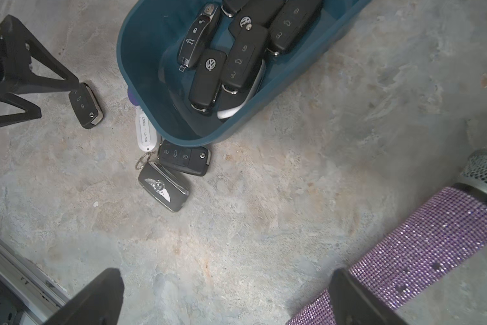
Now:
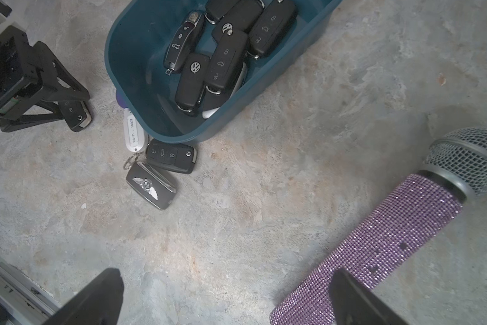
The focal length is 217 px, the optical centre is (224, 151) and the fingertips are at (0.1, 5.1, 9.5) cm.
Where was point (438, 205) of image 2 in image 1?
[479, 224]
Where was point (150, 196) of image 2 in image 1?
[162, 197]
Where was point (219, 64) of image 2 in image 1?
[236, 62]
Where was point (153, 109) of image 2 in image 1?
[166, 108]
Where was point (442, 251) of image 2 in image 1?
[476, 270]
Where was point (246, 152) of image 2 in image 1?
[262, 155]
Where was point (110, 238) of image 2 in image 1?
[122, 237]
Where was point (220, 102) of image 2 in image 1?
[237, 102]
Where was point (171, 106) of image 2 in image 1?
[184, 105]
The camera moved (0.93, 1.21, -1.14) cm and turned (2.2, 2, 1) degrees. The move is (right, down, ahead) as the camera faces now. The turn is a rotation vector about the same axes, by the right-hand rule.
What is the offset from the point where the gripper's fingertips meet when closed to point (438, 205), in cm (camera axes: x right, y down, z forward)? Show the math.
In image 1: (479, 224)
Lens distortion: small
Without the rotation = (479, 224) rotated by (-2.2, -2, -1) degrees = (466, 226)
Disparity in x = 466 − 438 = 28 px
Pixels from centre = 466 − 224 = 242 px
Depth = (focal length × move right − pixels from centre × move ahead) ÷ disparity = (217 × 0.93 − 242 × (-1.14)) ÷ 28 = (201.81 − (-275.88)) ÷ 28 = 477.69 ÷ 28 = 17.1 cm
Right of the camera ≈ 17.0 cm
Down from the camera ≈ 3.9 cm
Offset = (right, down, depth) − fingertips = (17.0, 3.9, 17.1) − (0.1, 5.1, 9.5) = (16.9, -1.2, 7.6) cm
Would the fingertips close on that exact spot? no
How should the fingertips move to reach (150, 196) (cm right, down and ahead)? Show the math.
In image 1: (162, 197)
Lens distortion: small, but non-square pixels can throw off triangulation
Estimated depth ≈ 27.0 cm
Right of the camera ≈ -9.3 cm
Down from the camera ≈ 5.2 cm
Offset = (right, down, depth) − fingertips = (-9.3, 5.2, 27.0) − (0.1, 5.1, 9.5) = (-9.4, 0.1, 17.5) cm
Would the fingertips close on that exact spot? no
